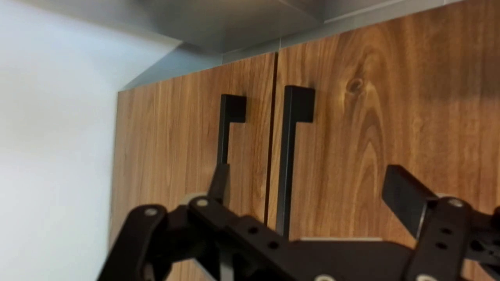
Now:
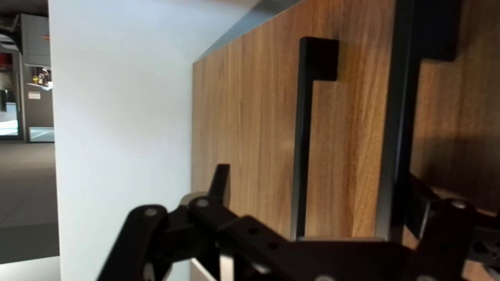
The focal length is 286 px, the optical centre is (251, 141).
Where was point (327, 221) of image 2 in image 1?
hidden
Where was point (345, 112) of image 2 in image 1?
[250, 144]
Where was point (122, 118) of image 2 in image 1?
[38, 141]
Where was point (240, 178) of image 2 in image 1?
[167, 195]
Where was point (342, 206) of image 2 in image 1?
[248, 207]
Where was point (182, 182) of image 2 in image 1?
[100, 202]
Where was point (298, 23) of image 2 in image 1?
[219, 79]
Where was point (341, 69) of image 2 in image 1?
[248, 115]
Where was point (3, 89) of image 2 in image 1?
out of view
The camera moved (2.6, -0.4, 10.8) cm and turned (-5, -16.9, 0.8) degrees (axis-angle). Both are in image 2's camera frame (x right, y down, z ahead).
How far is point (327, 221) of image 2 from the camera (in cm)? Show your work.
In image 1: hidden, so can't triangulate
Estimated depth ≈ 26.1 cm
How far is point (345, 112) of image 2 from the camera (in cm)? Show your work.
In image 1: (250, 144)
Lens distortion: small
Corrected for the turn = (250, 144) rotated by (5, 16.9, -0.8) degrees = (337, 118)
Disparity in x = 337 - 345 = -8 px, too small to triangulate
Estimated depth ≈ 23.8 cm
